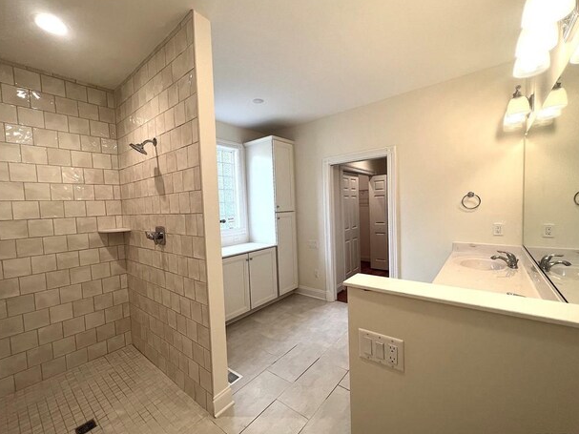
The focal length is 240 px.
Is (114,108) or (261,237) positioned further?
(261,237)

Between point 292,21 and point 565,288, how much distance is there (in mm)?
2075

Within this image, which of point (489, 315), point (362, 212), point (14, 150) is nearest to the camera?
point (489, 315)

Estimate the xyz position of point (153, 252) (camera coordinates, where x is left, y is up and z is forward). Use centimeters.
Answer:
(114, -30, 199)

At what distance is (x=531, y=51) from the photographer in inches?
48.1

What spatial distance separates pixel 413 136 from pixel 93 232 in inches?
131

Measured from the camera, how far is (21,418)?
1.58 meters

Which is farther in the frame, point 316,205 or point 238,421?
point 316,205

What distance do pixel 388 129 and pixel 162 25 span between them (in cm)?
229

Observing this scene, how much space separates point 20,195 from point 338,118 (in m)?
3.20

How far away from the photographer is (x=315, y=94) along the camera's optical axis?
2.58 m

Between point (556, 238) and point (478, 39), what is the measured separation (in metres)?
1.51

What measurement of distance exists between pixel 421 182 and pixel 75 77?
340 cm

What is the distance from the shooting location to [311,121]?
3377 mm

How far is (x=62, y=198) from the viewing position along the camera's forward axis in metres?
2.04

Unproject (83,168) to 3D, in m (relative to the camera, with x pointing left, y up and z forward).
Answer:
(1.84, 0.43, 2.14)

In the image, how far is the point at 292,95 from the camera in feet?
8.48

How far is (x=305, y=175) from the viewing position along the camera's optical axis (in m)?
3.50

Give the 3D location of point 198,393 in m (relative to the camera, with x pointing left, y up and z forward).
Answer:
(0.63, -1.24, 1.65)

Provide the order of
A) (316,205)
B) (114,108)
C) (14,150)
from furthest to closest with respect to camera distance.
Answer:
1. (316,205)
2. (114,108)
3. (14,150)

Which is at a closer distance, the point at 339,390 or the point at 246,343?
the point at 339,390

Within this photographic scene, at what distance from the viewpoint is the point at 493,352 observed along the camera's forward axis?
68 centimetres

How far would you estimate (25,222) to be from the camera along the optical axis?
1867 mm
